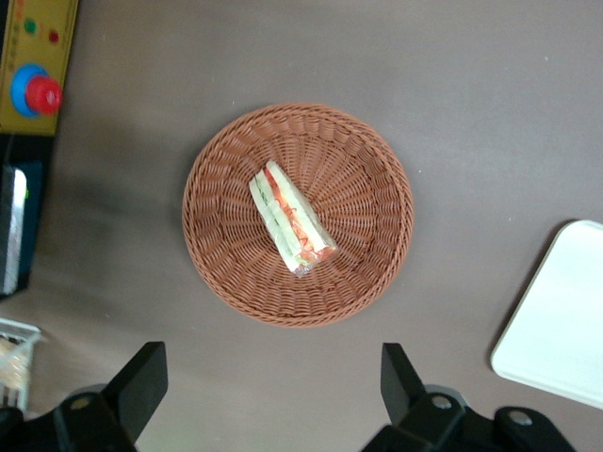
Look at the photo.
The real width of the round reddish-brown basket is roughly 0.292 m.
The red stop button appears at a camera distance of 0.404 m.
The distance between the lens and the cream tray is 0.546 m.
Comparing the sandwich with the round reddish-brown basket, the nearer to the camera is the sandwich.
